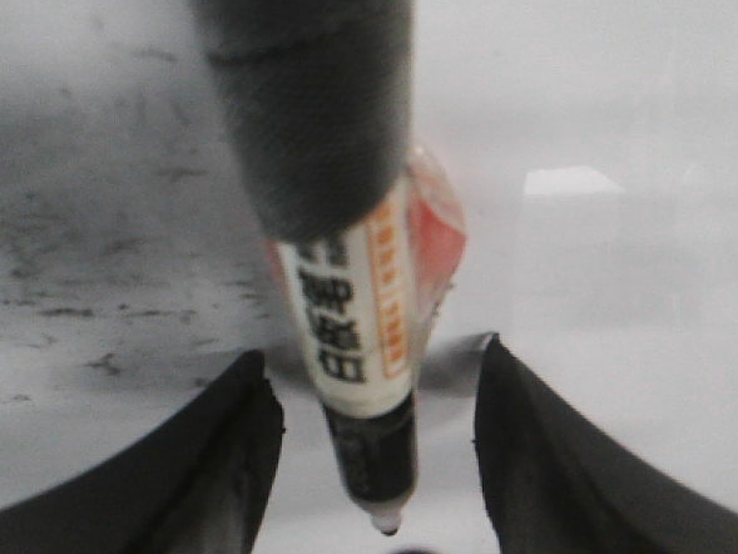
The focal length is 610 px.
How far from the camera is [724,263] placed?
0.362 feet

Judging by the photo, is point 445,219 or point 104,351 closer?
point 445,219

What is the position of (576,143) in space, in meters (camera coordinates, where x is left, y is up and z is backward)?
(-0.031, 0.020, -0.092)

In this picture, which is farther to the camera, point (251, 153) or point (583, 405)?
point (583, 405)

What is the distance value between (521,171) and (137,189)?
0.060 meters

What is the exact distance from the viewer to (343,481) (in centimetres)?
11.1

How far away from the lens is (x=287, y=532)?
0.597 feet

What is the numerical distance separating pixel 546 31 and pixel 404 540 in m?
0.157

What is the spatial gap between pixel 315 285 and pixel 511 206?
0.038 m

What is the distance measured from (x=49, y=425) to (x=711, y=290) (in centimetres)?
14.1

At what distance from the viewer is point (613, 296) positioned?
0.116 m

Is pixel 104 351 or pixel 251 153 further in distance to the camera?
pixel 104 351

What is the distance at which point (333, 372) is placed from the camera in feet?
0.296

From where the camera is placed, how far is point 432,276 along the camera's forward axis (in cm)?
9.3

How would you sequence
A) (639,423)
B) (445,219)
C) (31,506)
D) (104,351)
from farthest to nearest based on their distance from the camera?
(639,423)
(104,351)
(445,219)
(31,506)

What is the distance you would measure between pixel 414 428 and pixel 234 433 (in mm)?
31

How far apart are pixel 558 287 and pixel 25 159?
9.0 centimetres

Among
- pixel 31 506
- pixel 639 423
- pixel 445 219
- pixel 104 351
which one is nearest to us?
pixel 31 506

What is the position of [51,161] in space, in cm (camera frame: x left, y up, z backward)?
(4.7, 1.7, -9.2)

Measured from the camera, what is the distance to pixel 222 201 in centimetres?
9.8

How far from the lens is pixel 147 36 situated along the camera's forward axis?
7.9 centimetres

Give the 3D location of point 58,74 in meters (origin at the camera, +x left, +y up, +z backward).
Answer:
(0.041, 0.027, -0.083)

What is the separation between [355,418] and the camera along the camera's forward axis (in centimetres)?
9.5
